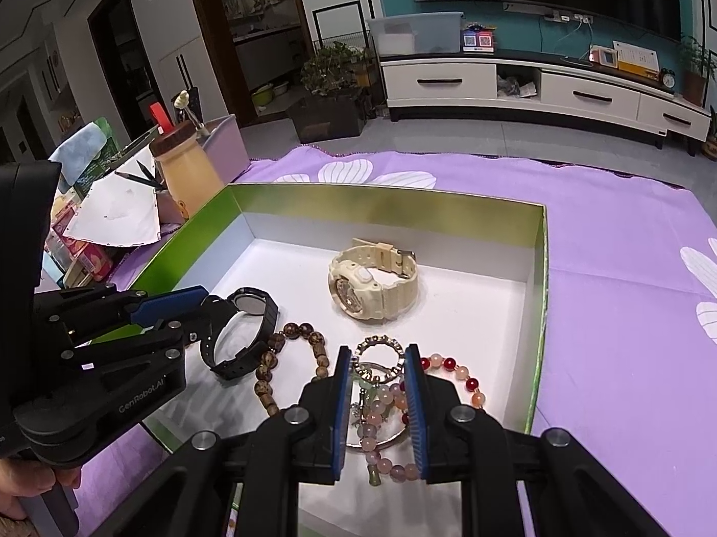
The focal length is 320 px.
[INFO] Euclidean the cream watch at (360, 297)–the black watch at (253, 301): 9.1 cm
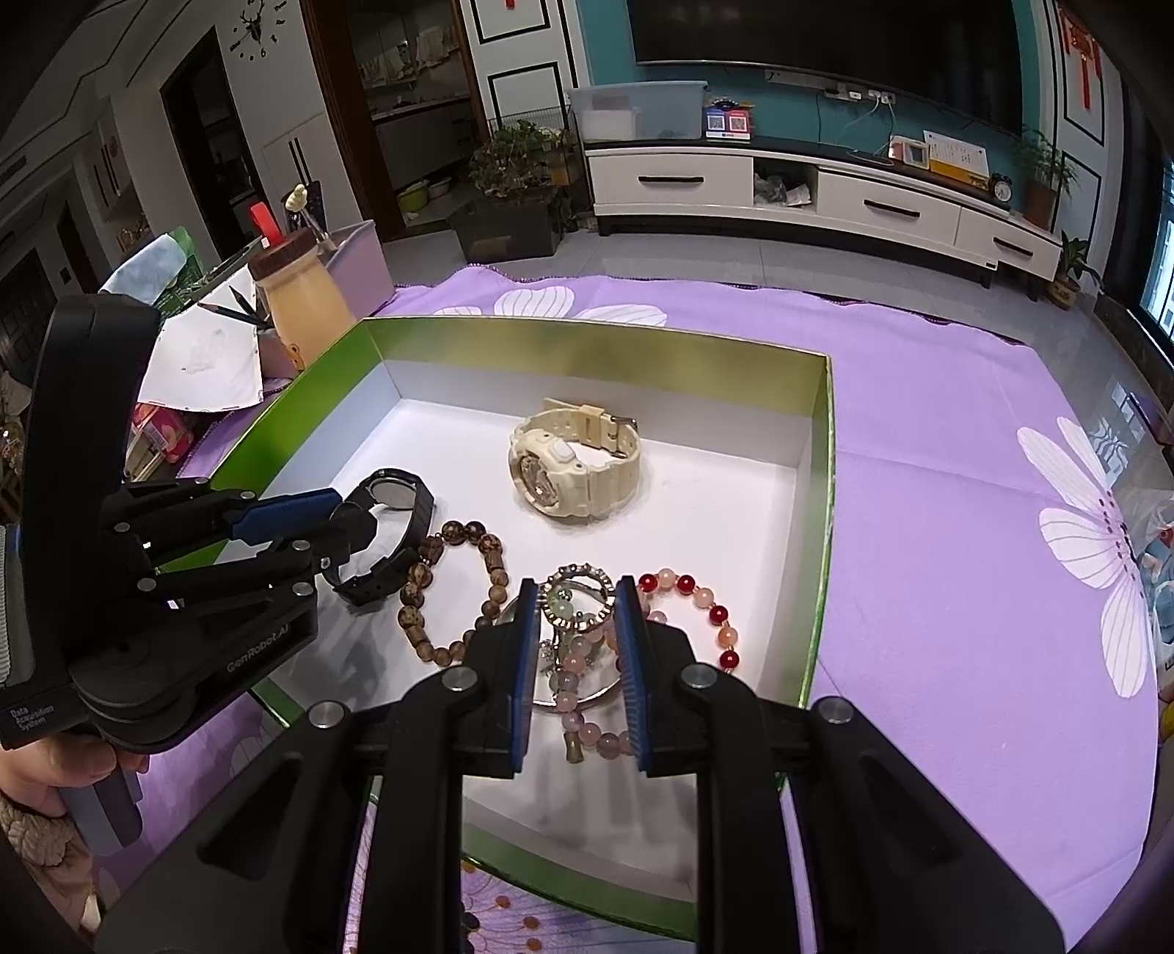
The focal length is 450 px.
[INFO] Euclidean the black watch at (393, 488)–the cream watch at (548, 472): 9.1 cm
